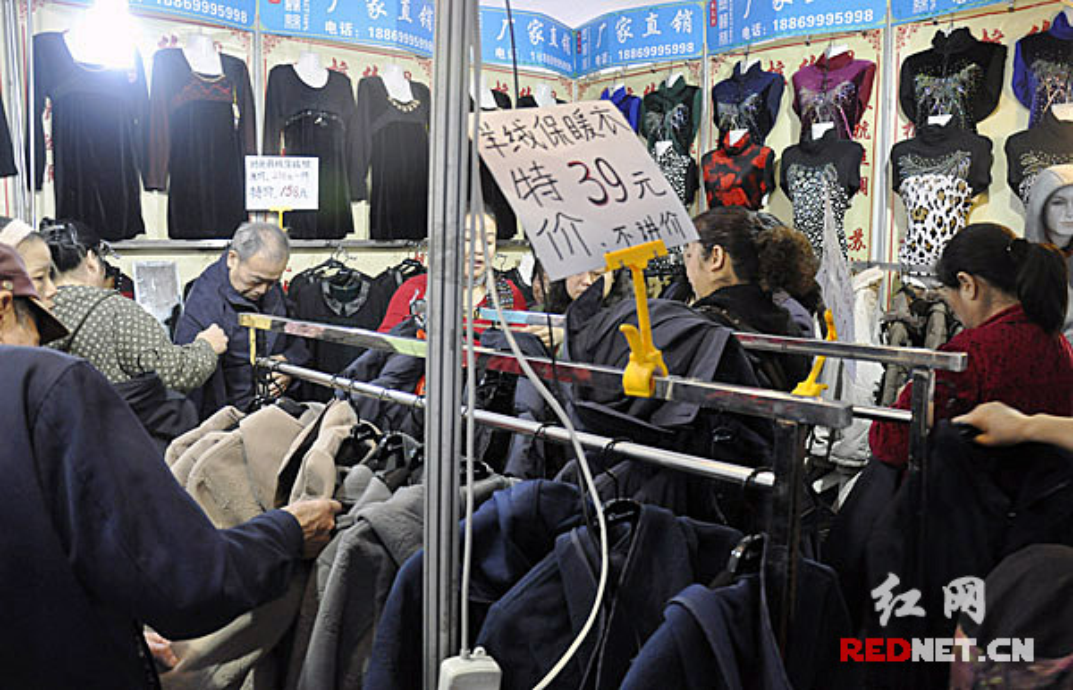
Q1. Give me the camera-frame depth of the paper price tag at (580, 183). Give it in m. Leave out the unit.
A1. 2.24

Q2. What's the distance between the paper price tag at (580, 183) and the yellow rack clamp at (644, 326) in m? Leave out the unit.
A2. 0.30

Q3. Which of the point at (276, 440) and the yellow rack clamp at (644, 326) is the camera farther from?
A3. point at (276, 440)

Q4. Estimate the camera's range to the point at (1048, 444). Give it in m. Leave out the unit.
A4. 2.93

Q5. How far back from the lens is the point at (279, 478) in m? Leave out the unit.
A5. 3.08

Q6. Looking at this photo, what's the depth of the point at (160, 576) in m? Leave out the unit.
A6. 2.24

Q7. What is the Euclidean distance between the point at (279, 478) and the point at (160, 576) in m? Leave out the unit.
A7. 0.85

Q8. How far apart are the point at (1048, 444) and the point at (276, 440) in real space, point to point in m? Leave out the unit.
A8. 1.73

